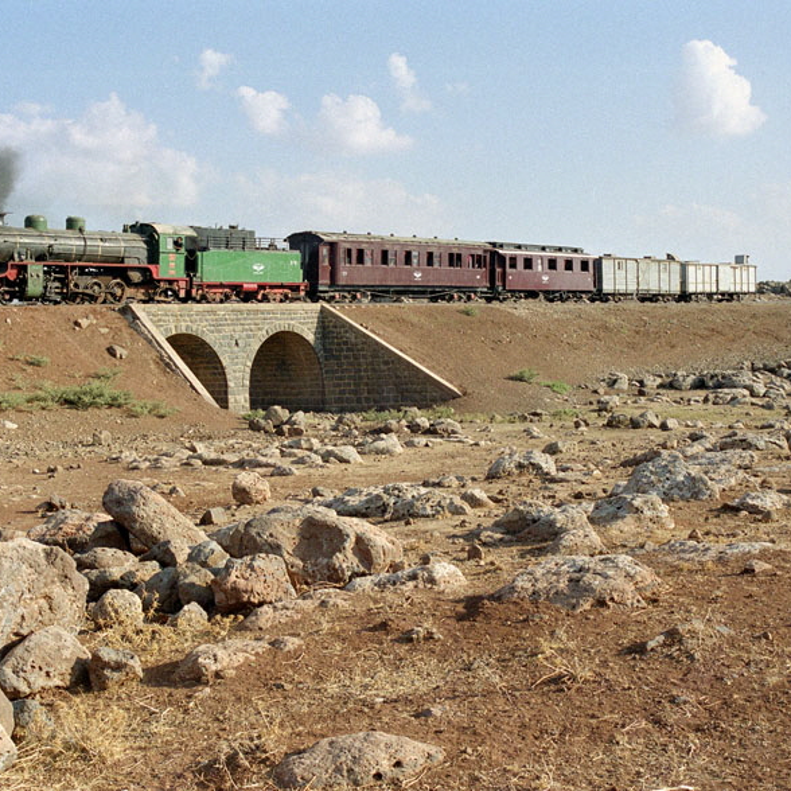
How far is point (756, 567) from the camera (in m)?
7.76
